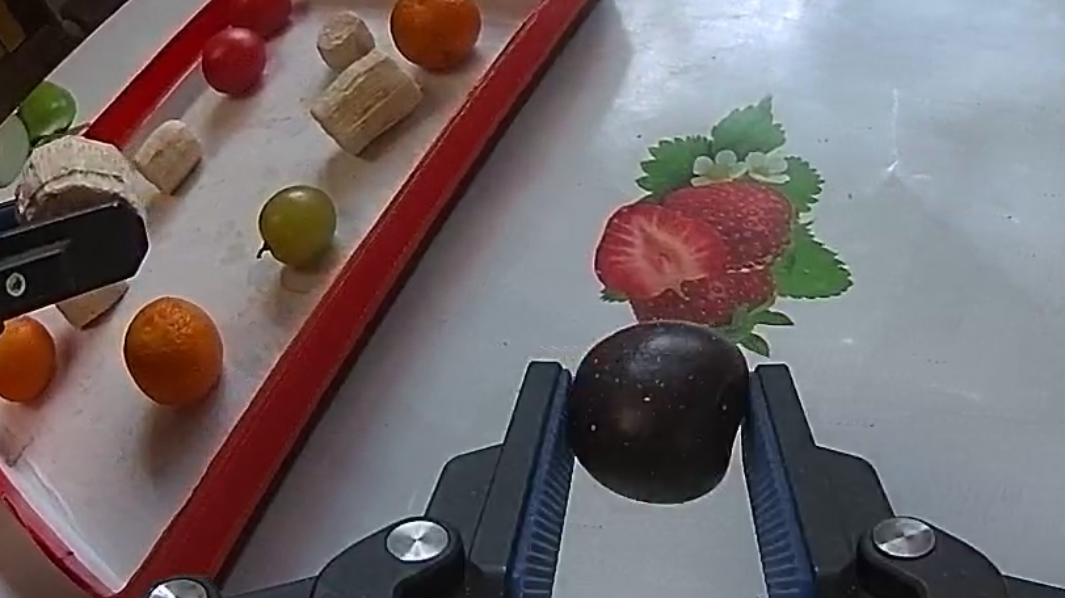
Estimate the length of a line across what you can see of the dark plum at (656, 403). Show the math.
Actual span ≈ 2.7 cm
Opposite edges: (625, 498), (684, 323)
Span in pixels = √((684 − 625)² + (498 − 323)²) = 185 px
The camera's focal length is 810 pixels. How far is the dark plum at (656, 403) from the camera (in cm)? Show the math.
Distance from the camera = focal length × actual span / span in pixels = 810 × 2.7 / 185 = 11.8 cm
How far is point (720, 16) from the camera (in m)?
0.309
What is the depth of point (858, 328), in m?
0.205
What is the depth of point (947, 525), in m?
0.164
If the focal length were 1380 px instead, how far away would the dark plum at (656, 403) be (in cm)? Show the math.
Distance from the camera = focal length × actual span / span in pixels = 1380 × 2.7 / 185 = 20.1 cm
